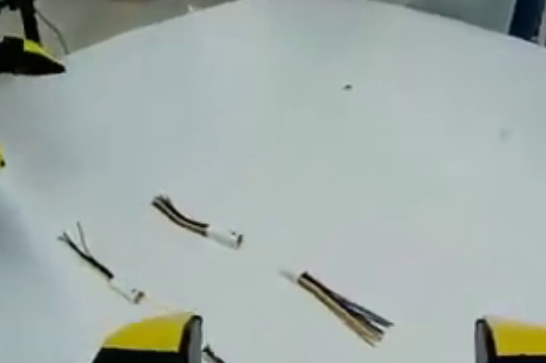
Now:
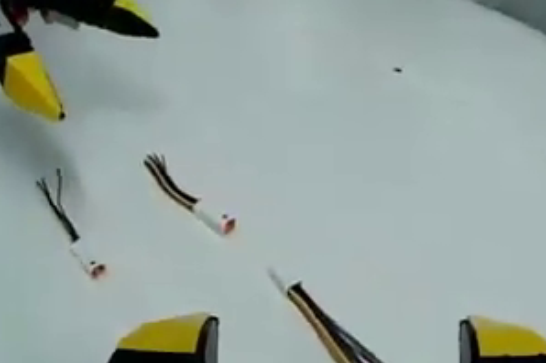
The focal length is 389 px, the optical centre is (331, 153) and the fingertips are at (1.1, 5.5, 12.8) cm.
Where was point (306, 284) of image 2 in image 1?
[311, 272]
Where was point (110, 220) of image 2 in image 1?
[136, 256]
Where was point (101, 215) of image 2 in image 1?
[127, 253]
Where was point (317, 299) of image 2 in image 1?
[322, 282]
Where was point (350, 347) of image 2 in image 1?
[358, 313]
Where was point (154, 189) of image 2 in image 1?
[167, 223]
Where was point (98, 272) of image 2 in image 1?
[139, 298]
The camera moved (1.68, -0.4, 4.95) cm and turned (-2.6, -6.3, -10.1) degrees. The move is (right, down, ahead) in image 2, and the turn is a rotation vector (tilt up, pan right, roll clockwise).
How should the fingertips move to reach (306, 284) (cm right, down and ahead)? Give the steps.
Same point in image 1: (311, 272)
Lens distortion: small
Corrected for the turn = (311, 272) rotated by (2.6, 6.3, 10.1) degrees = (335, 251)
Parallax in y = 251 - 284 = -33 px
Pixels from centre = 251 - 153 = 98 px
Depth = (focal length * move down - pixels from centre * move ahead) / parallax = (389 * (-0.4) - 98 * 4.95) / (-33) = (-155.6 - 485.1) / (-33) = -640.7 / (-33) = 19.4 cm
Right of the camera ~ -1.3 cm
Down from the camera ~ 6.8 cm
From the fingertips = (right, down, depth) - fingertips = (-1.3, 6.8, 19.4) - (1.1, 5.5, 12.8) = (-2.4, 1.3, 6.6) cm
Between the fingers? no
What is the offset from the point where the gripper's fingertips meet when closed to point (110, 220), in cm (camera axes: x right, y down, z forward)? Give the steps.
Same point in image 1: (136, 256)
Lens distortion: significant, but it mostly cancels in the depth
Corrected for the turn = (136, 256) rotated by (2.6, 6.3, 10.1) degrees = (176, 203)
Parallax in x = 176 - 110 = 66 px
Pixels from centre = 176 - 331 = -155 px
Depth = (focal length * move right - pixels from centre * move ahead) / parallax = (389 * 1.68 - (-155) * 4.95) / 66 = (653.52 - (-767.25)) / 66 = 1420.77 / 66 = 21.5 cm
Right of the camera ~ -13.9 cm
Down from the camera ~ 4.2 cm
From the fingertips = (right, down, depth) - fingertips = (-13.9, 4.2, 21.5) - (1.1, 5.5, 12.8) = (-15.0, -1.3, 8.7) cm
Between the fingers? no
